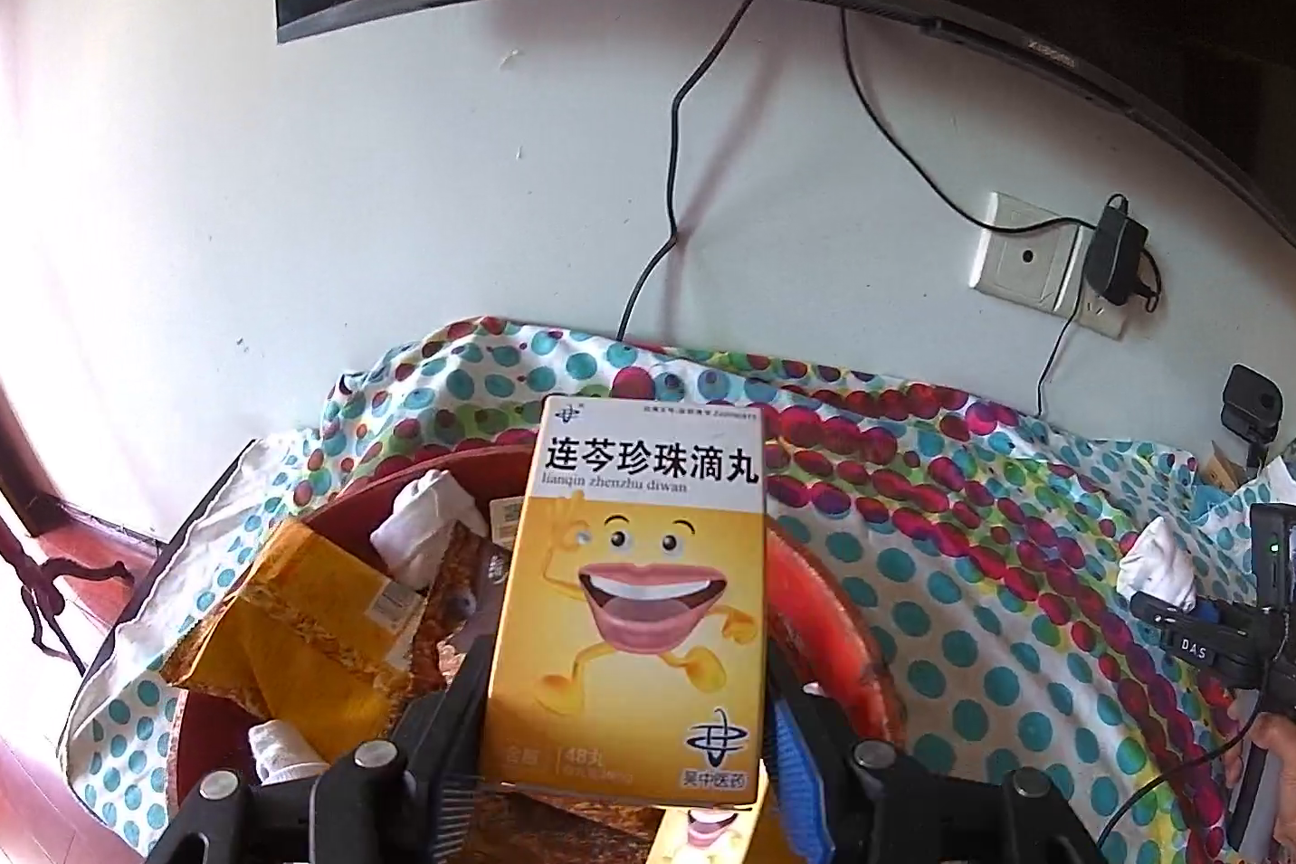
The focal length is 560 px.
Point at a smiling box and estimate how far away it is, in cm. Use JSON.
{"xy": [625, 687], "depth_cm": 9.5}
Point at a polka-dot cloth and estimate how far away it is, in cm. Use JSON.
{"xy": [973, 527], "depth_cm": 33.2}
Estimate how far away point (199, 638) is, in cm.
19.6
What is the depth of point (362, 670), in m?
0.226
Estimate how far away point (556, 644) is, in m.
0.099
